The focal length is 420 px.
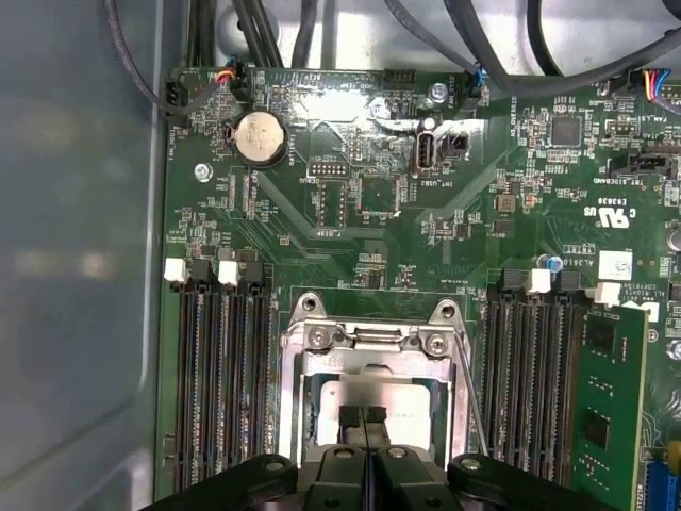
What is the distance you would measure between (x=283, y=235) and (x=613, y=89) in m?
0.144

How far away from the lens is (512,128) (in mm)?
169

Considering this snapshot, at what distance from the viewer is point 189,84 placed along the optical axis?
6.85 inches

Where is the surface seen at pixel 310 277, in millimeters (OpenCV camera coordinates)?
(-11, 7, 173)

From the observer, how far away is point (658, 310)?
16.7 cm

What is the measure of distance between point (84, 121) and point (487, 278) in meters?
0.152

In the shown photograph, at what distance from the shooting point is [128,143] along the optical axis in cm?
15.1

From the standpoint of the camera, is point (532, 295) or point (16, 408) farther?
point (532, 295)

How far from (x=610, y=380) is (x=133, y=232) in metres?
0.180

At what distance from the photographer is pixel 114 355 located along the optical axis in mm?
149

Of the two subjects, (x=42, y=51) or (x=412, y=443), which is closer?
(x=42, y=51)

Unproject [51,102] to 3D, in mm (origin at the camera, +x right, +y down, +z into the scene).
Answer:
(-76, -42, 111)

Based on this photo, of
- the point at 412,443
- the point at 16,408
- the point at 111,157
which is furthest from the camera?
the point at 412,443

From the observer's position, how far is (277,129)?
0.546 feet

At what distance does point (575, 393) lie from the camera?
0.161 m

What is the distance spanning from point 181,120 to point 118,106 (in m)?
0.032

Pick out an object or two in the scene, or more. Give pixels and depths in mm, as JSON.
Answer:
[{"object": "pale cpu", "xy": [410, 410], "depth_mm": 164}, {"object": "cpu cover", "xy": [367, 375], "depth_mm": 165}, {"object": "green card", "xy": [611, 394], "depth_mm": 145}]

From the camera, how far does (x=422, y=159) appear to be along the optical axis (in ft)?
0.523
